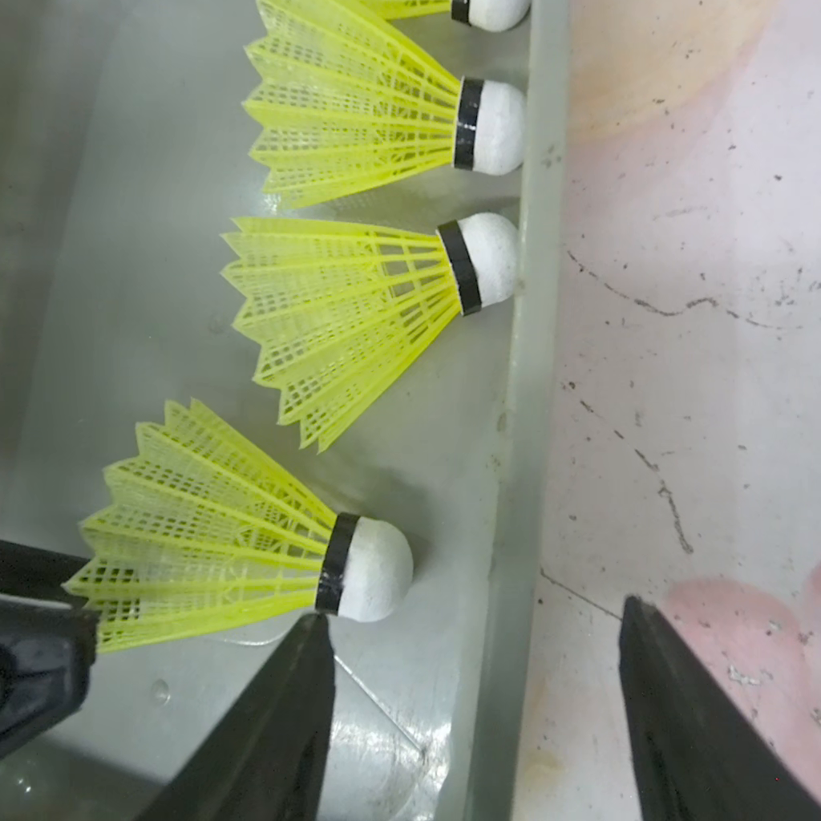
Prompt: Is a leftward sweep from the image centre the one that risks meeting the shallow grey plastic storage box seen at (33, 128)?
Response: yes

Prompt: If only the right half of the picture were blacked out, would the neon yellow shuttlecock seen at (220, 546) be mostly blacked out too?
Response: no

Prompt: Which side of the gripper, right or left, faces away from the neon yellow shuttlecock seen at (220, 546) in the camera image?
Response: right

